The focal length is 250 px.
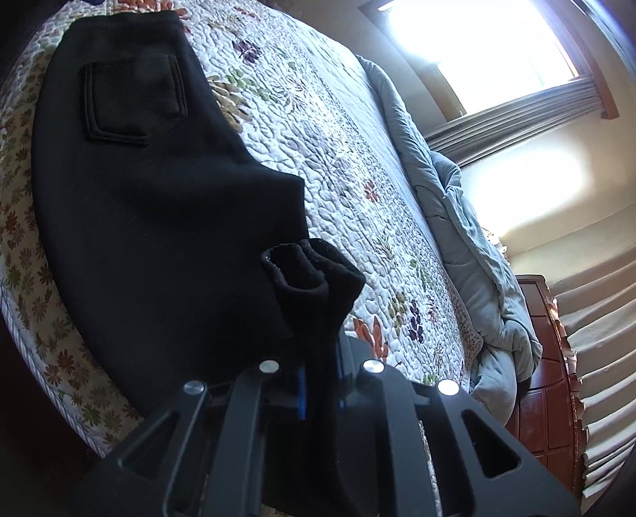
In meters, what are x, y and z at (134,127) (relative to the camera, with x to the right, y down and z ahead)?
(-0.140, -0.101, 0.125)

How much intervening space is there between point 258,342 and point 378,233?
0.311 meters

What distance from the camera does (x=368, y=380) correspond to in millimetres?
79

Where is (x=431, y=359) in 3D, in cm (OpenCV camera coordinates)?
(22.9, 20.3, 43.7)

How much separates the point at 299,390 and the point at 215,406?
0.099ft

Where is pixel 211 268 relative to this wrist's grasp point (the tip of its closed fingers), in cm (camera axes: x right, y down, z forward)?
(-8.1, -3.1, 4.0)

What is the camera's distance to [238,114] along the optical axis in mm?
248

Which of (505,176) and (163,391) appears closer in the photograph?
(163,391)

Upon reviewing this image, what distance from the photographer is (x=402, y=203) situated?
2.220 feet

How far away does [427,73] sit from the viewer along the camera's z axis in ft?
4.709

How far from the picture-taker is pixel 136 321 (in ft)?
0.375

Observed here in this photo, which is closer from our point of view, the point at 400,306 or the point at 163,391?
the point at 163,391

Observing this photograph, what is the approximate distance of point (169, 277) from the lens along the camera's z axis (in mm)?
142

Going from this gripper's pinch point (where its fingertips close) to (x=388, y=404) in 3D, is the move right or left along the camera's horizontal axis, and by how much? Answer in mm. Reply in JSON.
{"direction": "right", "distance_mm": 20}

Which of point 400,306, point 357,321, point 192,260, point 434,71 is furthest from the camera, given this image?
point 434,71

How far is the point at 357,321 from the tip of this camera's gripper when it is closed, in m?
0.167

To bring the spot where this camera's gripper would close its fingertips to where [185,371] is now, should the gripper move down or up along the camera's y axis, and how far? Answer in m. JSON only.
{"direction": "down", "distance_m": 0.034}

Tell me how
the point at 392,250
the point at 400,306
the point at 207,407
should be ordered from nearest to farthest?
1. the point at 207,407
2. the point at 400,306
3. the point at 392,250

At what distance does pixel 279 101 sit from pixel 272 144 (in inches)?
4.99

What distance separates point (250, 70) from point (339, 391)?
1.454 feet

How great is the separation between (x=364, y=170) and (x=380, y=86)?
0.991m

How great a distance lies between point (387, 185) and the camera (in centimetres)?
63.2

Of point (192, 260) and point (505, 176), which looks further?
point (505, 176)

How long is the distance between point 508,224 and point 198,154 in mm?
2377

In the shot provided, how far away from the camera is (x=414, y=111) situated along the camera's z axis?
1659 millimetres

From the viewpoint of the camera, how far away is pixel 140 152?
0.135m

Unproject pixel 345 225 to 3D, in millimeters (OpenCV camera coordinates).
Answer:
(36, -50, 340)
